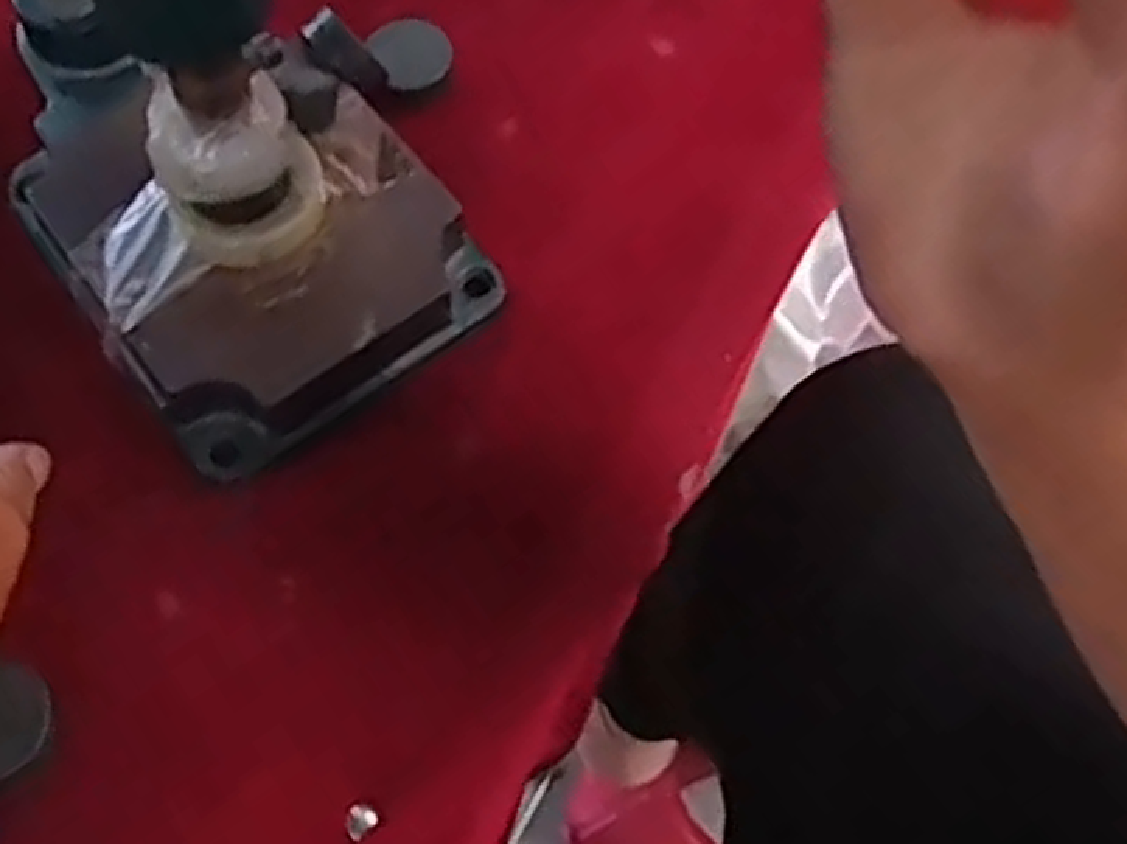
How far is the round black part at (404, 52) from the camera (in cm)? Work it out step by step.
Edges: (396, 20), (432, 90)
Real span: about 2.9 cm
Span in the image = sqrt((432 - 396)^2 + (90 - 20)^2) = 79 px
Focal length: about 1210 px
Distance = focal length * real span / span in the image = 1210 * 2.9 / 79 = 44.4 cm
